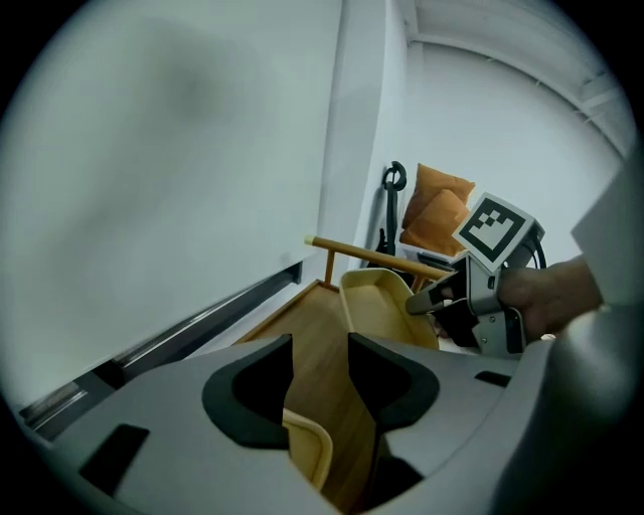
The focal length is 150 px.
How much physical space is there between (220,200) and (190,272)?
0.169m

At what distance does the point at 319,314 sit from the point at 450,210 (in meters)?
0.902

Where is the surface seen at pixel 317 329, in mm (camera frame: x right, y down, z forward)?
(-8, 148, 309)

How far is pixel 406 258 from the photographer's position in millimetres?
844

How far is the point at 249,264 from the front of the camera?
406 mm

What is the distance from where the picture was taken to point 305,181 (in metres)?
0.487

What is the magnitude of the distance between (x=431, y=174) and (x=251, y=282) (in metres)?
1.184

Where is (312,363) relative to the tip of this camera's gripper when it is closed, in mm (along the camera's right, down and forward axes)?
(-24, 131, 131)

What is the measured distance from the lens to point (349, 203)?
579 mm

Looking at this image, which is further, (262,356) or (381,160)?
(381,160)

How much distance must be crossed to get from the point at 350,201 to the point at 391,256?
0.335 metres

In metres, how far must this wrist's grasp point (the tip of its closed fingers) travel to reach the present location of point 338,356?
0.198

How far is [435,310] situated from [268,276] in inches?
18.11

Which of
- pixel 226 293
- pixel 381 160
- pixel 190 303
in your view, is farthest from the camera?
pixel 381 160

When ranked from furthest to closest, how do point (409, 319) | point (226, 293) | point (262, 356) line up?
point (226, 293)
point (409, 319)
point (262, 356)

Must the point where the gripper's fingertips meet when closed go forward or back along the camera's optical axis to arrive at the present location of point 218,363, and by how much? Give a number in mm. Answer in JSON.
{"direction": "back", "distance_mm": 54}

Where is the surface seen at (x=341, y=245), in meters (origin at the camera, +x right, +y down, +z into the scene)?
(0.052, -0.037, 0.385)

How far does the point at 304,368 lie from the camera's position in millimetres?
230

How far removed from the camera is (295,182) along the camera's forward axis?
1.477 ft

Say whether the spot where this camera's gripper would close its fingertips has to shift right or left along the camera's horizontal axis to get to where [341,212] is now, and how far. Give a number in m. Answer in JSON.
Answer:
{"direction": "right", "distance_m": 0.076}

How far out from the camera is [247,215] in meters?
0.353

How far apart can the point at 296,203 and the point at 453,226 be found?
0.819 meters

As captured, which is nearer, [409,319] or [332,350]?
[409,319]

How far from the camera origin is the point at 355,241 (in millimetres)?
672

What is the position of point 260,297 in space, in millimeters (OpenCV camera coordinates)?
(-287, 173, 675)

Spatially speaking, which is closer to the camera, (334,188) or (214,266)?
(214,266)

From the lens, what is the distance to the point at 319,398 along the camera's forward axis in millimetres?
187
